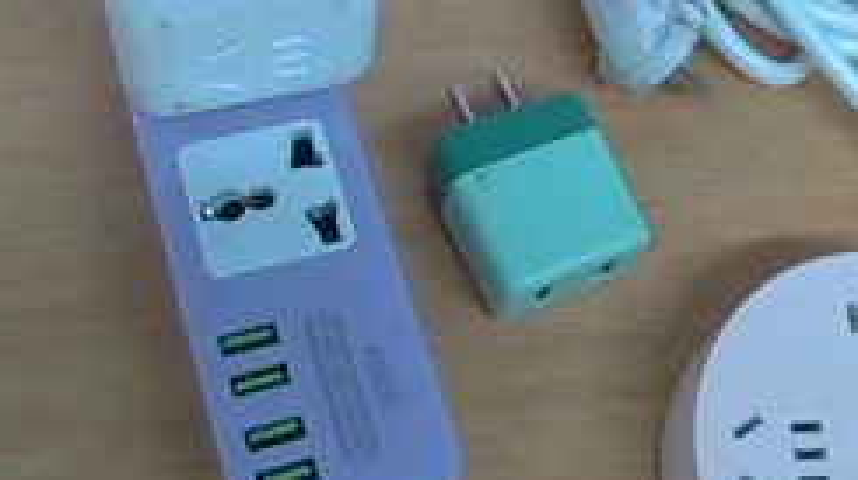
Moving a pointer leftward across the image, is the purple strip reached after the green adapter?
Options: yes | no
Answer: yes
Trimming a strip off just one side edge, which side, left or right, would you crop to cut out the green adapter but keep the purple strip?
Options: right | left
Answer: right
If a waterline drawn on the image rose steadily from its bottom edge, which of the green adapter or the purple strip would it reach first?
Options: the green adapter | the purple strip
Answer: the purple strip
